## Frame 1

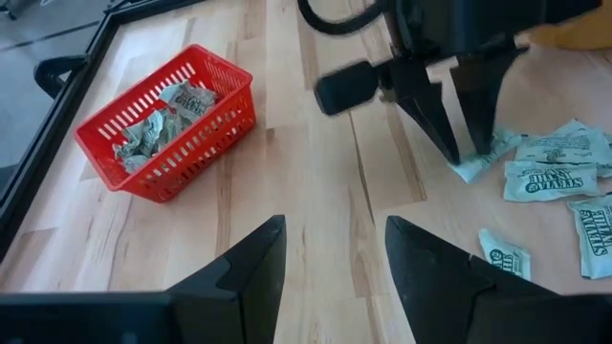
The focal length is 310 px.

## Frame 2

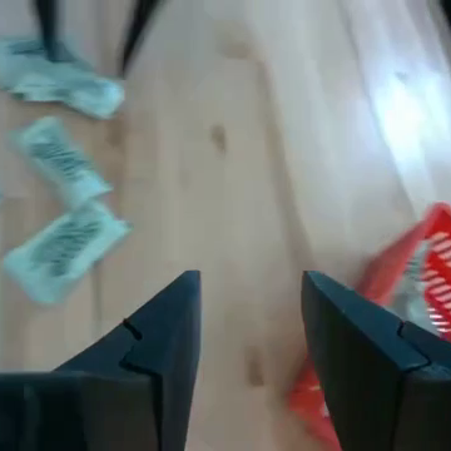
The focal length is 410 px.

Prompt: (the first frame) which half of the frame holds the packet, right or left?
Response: Right

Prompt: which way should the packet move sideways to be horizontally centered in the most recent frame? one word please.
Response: Right

